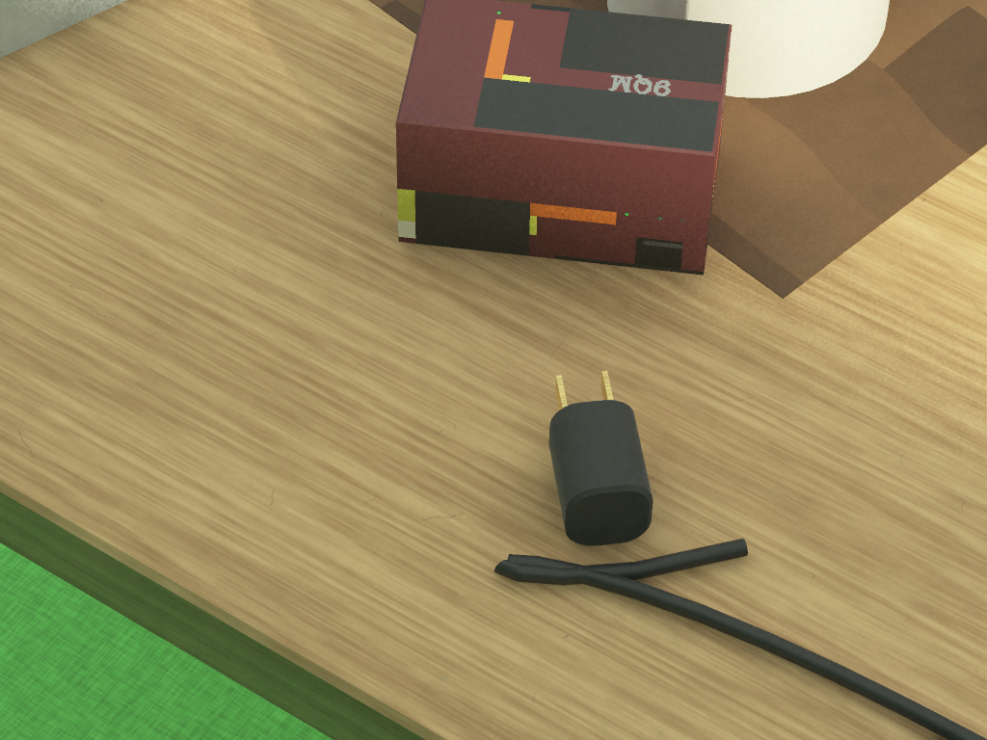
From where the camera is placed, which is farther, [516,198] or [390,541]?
[516,198]

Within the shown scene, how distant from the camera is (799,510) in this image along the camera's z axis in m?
0.78

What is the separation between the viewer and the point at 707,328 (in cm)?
82.3

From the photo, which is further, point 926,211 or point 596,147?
point 926,211

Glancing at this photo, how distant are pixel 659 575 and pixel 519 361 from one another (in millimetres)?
84

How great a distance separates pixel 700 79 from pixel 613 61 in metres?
0.03

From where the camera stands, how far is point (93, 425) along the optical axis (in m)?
0.80

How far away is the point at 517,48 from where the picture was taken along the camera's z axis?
32.50 inches

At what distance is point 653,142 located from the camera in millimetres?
801

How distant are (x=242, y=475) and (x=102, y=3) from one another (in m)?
0.19

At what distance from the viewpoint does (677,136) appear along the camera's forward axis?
0.80m

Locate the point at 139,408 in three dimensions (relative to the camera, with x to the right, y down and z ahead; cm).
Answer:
(-9.8, 1.1, 80.2)

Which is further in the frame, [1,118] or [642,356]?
[1,118]

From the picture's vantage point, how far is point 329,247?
0.84m

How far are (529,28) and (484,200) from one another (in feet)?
0.17

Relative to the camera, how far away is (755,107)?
882mm

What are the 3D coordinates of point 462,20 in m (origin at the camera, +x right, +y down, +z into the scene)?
(-0.009, -0.101, 0.833)
